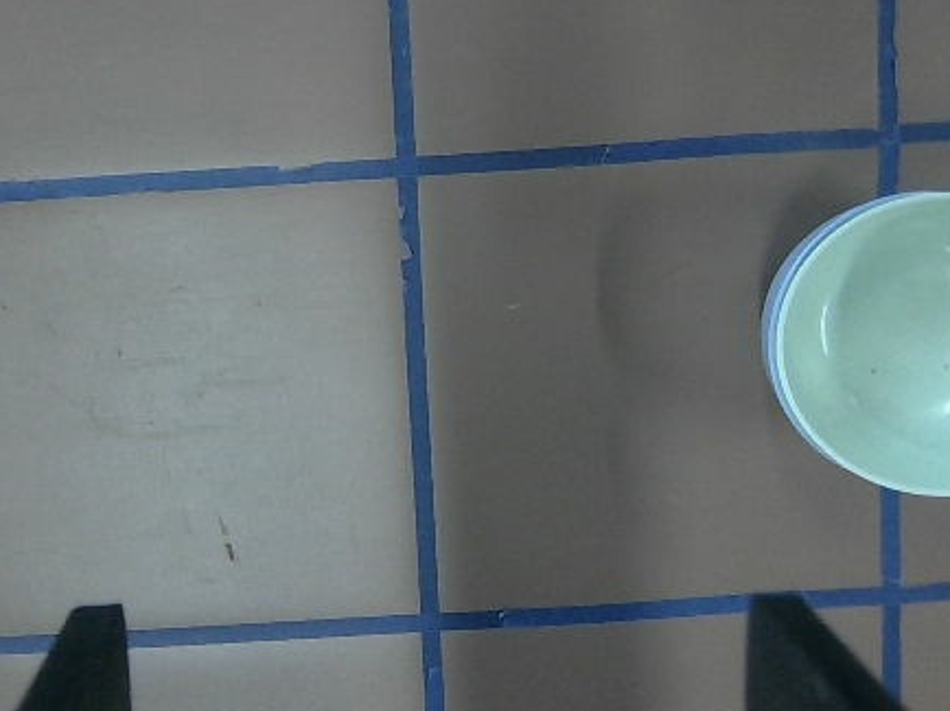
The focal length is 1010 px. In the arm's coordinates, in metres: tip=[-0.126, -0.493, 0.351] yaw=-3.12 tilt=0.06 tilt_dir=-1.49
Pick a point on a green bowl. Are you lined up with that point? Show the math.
Green bowl: at (907, 309)
Where the gripper would land: (385, 335)
Gap right in the picture ≈ 0.262 m
Gap up in the picture ≈ 0.008 m
Picture right, in the arm's axes = (cos(yaw), sin(yaw)) = (cos(-3.12), sin(-3.12)) = (-1.000, -0.022)
Picture up, in the arm's axes = (-sin(yaw), cos(yaw)) = (0.022, -1.000)
Move = gap right × picture right + gap up × picture up = 0.262 × (-1.000, -0.022) + 0.008 × (0.022, -1.000) = (-0.262, -0.014) m
Goal = tip + move = (-0.126, -0.493) + (-0.262, -0.014) = (-0.388, -0.507) m
Distance to move = √((-0.262)² + (-0.014)²) = 0.262 m
Lined up (within 0.02 m)? 0.262 ≥ 0.02, so no
